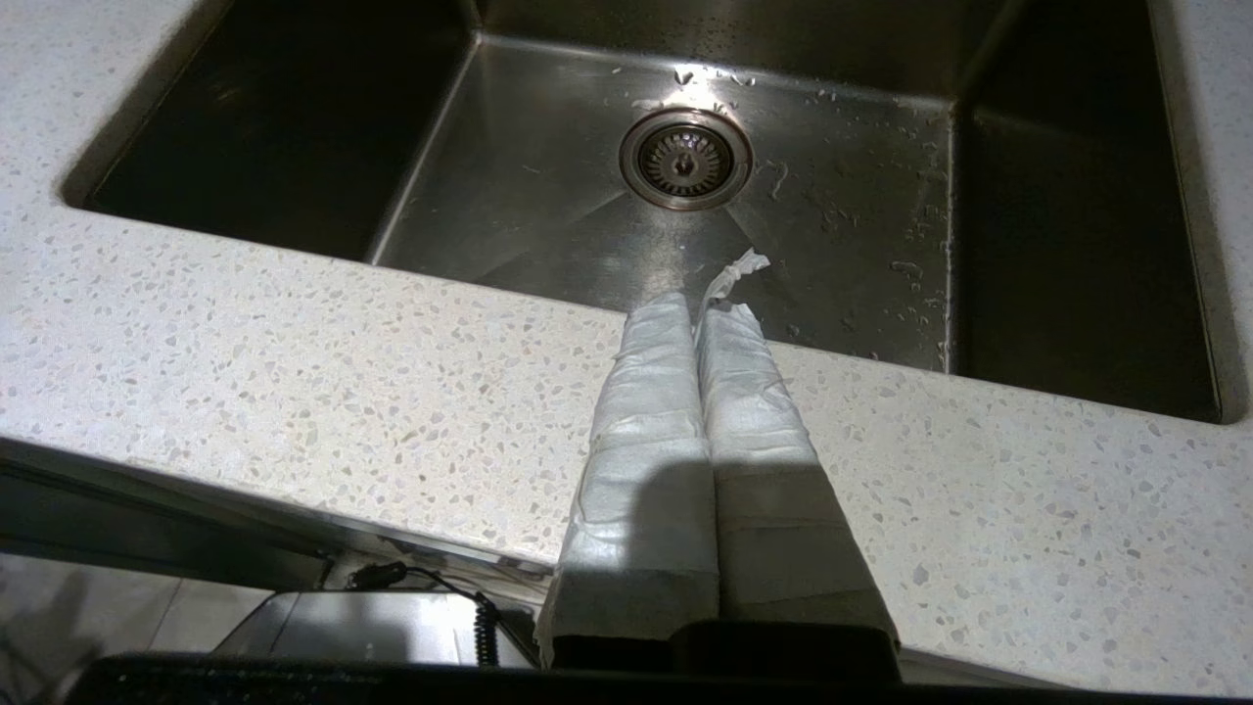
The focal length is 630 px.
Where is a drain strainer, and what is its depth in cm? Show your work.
Pixel: (685, 158)
Opposite edges: (620, 160), (750, 160)
Span in the image = 750 - 620 = 130 px
Real span ≈ 11.4 cm
Distance = focal length · real span / span in the image = 630 · 11.4 / 130 = 55.2 cm
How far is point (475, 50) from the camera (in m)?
0.62
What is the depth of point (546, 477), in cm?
21.8
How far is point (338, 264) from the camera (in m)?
0.25
